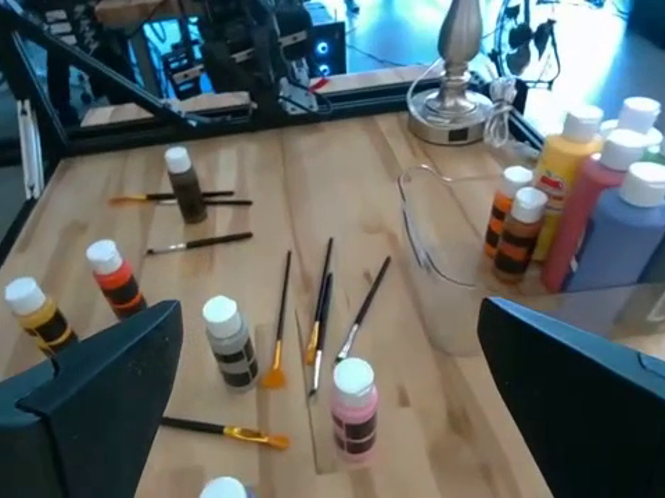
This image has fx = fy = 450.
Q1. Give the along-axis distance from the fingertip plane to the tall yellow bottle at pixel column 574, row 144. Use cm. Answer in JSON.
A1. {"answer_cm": 30.5}

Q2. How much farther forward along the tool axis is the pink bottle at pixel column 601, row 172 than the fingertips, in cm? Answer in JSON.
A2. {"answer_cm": 26.5}

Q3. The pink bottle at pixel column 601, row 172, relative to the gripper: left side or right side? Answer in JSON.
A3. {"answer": "right"}

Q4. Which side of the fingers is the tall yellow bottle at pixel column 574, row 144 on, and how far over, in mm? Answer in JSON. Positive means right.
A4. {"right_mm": 231}

